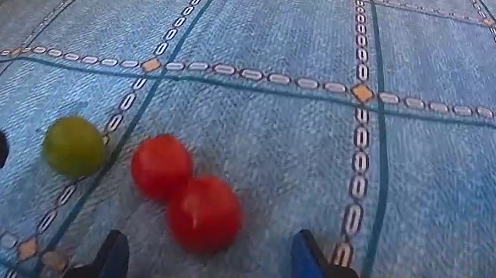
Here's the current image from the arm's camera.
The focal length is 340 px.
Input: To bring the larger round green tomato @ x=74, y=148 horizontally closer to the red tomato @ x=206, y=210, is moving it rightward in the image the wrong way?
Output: No.
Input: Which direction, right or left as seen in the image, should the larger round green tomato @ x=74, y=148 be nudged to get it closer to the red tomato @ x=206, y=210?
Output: Right.
